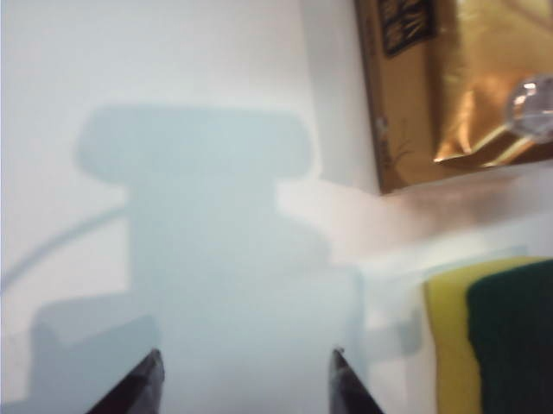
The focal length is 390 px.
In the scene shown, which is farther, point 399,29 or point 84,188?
point 399,29

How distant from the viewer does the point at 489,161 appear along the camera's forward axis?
0.450 feet

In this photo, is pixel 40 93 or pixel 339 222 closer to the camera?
pixel 40 93

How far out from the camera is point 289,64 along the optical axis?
16.5 cm

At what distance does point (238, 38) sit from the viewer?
156mm

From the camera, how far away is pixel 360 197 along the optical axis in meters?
0.177

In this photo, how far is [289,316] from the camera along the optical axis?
161 millimetres

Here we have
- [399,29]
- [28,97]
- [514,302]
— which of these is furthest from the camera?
[514,302]

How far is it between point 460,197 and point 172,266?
0.479ft

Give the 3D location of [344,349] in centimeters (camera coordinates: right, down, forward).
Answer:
(2.6, 6.1, 17.0)

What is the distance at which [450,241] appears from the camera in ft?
0.650

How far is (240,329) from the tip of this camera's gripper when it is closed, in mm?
58

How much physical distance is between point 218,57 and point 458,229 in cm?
14.2

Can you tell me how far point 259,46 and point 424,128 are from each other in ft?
0.240

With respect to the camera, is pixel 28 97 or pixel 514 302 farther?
pixel 514 302

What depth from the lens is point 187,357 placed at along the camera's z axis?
0.143m

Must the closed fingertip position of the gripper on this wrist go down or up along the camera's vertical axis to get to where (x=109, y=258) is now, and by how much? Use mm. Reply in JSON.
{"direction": "up", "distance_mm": 21}

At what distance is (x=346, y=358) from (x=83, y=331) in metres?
0.104

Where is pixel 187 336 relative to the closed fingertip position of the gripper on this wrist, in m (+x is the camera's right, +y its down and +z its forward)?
(-0.026, 0.009, 0.049)

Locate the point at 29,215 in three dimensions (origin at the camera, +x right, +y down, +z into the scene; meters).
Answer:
(-0.081, 0.002, 0.125)

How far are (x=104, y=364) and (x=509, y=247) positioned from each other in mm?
204

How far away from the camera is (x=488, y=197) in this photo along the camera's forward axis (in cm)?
21.0

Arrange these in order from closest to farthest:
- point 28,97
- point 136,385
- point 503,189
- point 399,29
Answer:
point 136,385 → point 28,97 → point 399,29 → point 503,189

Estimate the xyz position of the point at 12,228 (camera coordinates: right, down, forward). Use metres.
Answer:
(-0.085, 0.006, 0.123)

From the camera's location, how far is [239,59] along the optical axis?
0.156 meters

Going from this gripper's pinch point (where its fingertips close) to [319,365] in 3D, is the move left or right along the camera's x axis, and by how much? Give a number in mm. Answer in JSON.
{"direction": "right", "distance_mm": 24}
